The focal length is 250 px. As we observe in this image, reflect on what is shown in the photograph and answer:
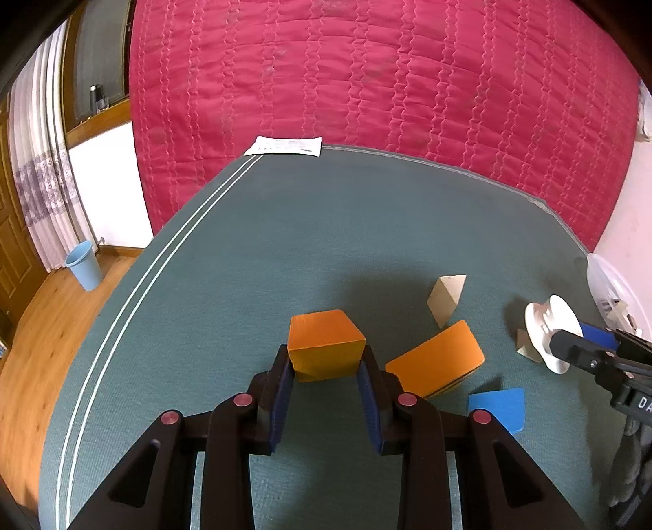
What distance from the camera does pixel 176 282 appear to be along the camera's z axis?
0.615 ft

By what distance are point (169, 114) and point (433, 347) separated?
0.76m

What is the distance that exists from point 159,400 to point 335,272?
165mm

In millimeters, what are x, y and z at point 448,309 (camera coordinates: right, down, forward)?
(86, 16, 165)

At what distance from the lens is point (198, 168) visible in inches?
22.07

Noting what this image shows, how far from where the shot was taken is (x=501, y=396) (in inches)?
4.65

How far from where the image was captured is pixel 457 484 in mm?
97

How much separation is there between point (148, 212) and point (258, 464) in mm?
866

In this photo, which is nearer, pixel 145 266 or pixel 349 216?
pixel 145 266

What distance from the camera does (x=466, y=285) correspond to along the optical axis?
0.21 metres

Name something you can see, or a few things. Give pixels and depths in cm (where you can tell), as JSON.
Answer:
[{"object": "beige prism", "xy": [446, 298], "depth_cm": 16.5}, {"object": "blue bucket", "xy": [84, 265]}, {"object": "blue block", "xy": [499, 408], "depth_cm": 11.2}, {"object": "red quilt", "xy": [367, 73], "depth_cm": 39.6}, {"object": "green table", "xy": [285, 245], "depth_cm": 23.1}, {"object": "white paper", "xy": [285, 146], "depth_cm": 44.5}]

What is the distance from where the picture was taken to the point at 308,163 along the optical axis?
15.42 inches

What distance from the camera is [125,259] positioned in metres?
1.25

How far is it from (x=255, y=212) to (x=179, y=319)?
0.508 ft

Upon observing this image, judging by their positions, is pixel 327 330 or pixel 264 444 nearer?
pixel 264 444

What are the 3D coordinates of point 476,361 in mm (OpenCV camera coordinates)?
(82, 41, 117)

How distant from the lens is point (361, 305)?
7.36 inches

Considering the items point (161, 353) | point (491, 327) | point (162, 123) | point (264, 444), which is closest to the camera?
point (264, 444)
